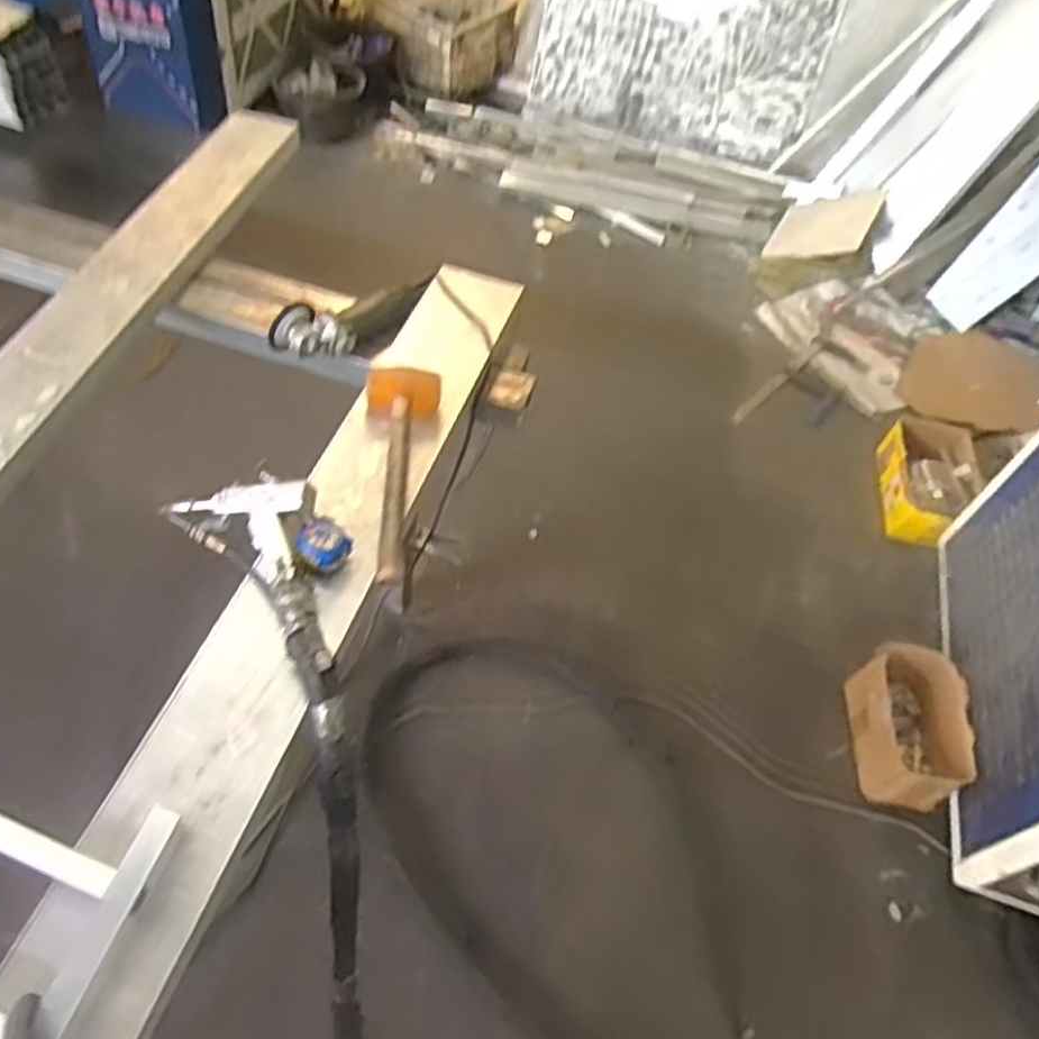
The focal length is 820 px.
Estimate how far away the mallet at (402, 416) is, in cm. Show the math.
Opposite edges: (396, 366), (396, 585)
True size ≈ 29.6 cm
Apparent size = 585 − 366 = 219 px
Depth = focal length × true size ÷ apparent size = 820 × 29.6 ÷ 219 = 110.8 cm
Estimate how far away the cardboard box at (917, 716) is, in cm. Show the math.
Opposite edges: (909, 643), (909, 810)
True size ≈ 30.2 cm
Apparent size = 810 − 643 = 167 px
Depth = focal length × true size ÷ apparent size = 820 × 30.2 ÷ 167 = 148.3 cm
